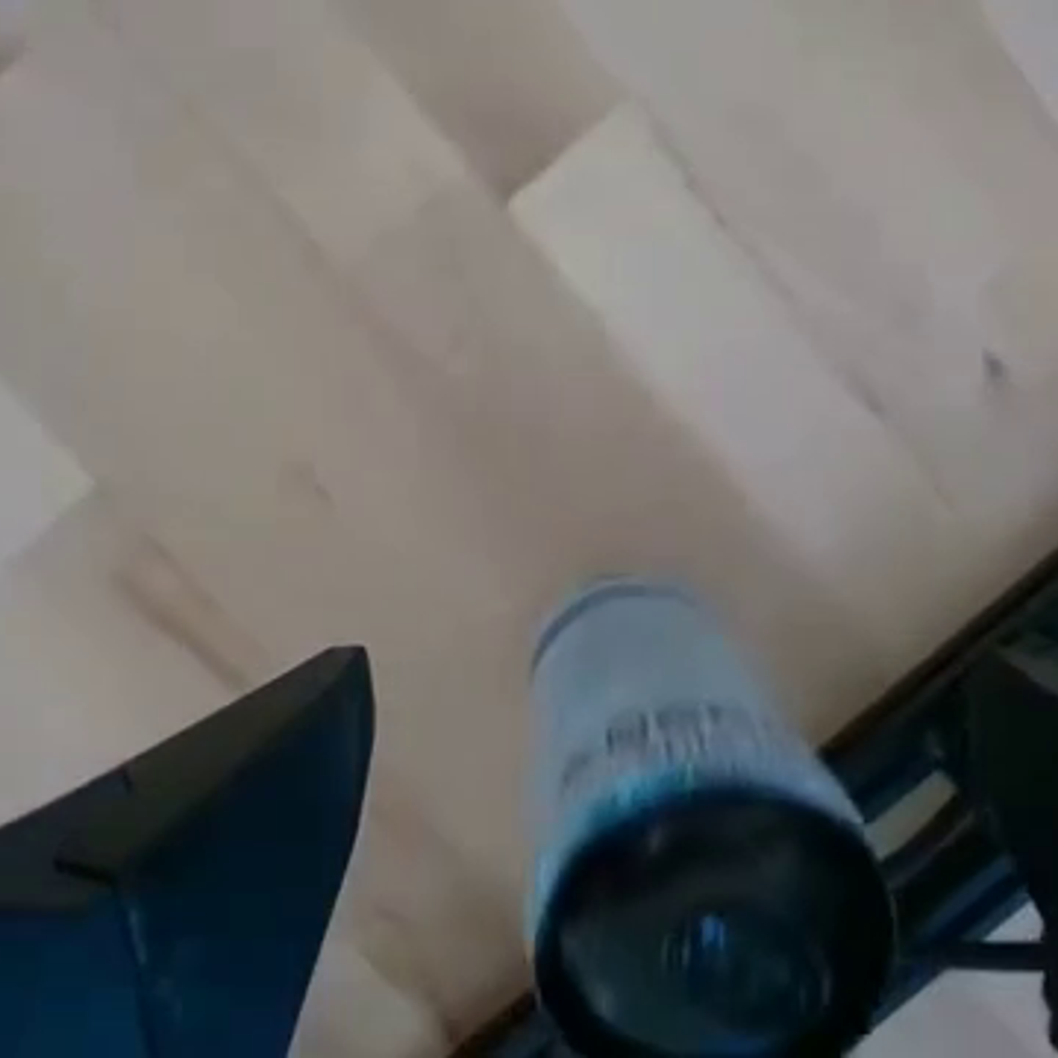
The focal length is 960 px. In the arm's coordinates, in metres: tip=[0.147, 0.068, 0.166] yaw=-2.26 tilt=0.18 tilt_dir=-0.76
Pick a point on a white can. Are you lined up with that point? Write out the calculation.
White can: pixel (674, 815)
Where the gripper would land: (638, 488)
Error right in the image ≈ -0.001 m
Error up in the image ≈ -0.028 m
Image right, in the arm's axes = (cos(yaw), sin(yaw)) = (cos(-2.26), sin(-2.26)) = (-0.636, -0.772)
Image up, in the arm's axes = (-sin(yaw), cos(yaw)) = (0.772, -0.636)
Move = error right * image right + error up * image up = -0.001 * (-0.636, -0.772) + (-0.028) * (0.772, -0.636) = (-0.021, 0.019) m
Goal = tip + move = (0.147, 0.068) + (-0.021, 0.019) = (0.126, 0.087) m
Length of the move = sqrt((-0.021)^2 + 0.019^2) = 0.028 m
Lined up (within 0.02 m)? 0.028 >= 0.02, so no
